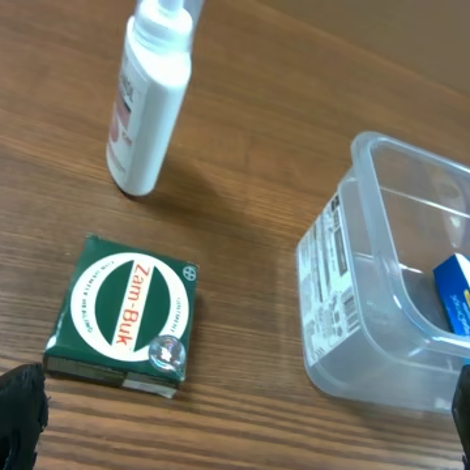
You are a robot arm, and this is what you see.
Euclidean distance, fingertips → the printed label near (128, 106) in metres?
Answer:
roughly 0.179 meters
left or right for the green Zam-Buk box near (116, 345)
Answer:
left
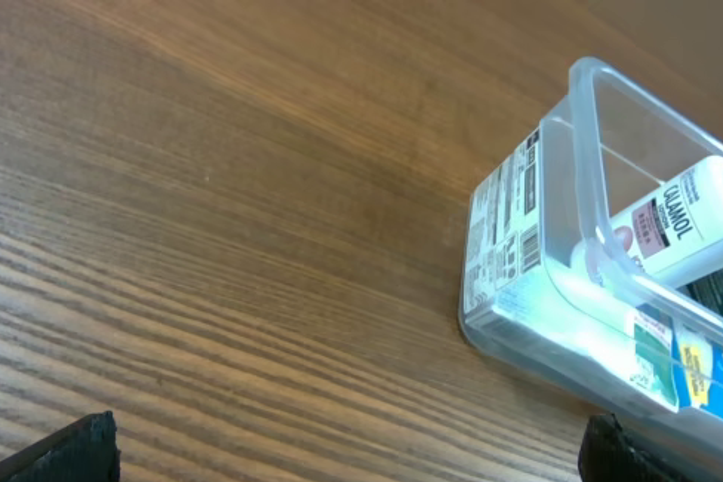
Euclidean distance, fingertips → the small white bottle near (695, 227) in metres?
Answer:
roughly 0.222 meters
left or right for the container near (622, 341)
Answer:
right
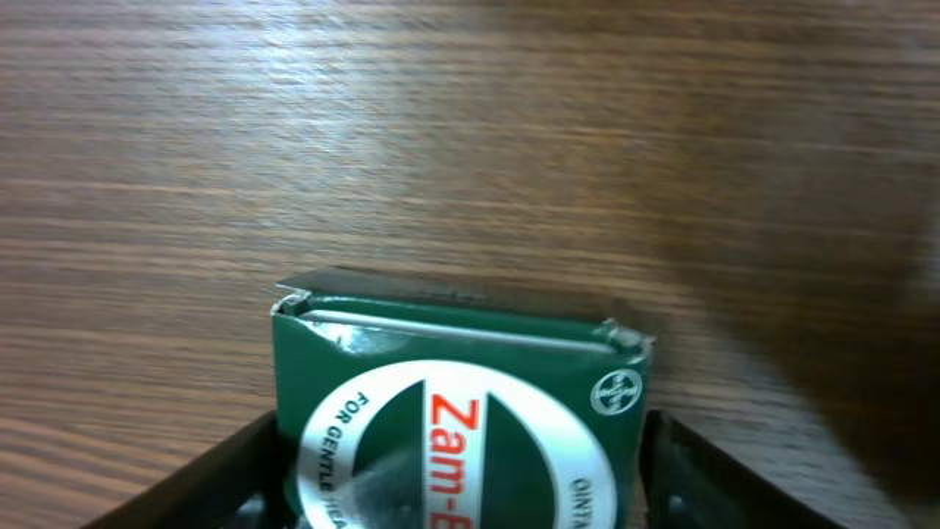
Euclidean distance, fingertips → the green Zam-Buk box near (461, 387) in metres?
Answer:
roughly 0.027 meters
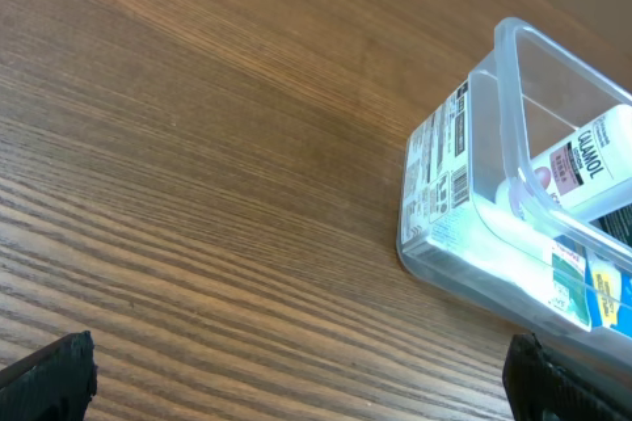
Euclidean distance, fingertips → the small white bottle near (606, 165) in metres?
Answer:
roughly 0.223 meters
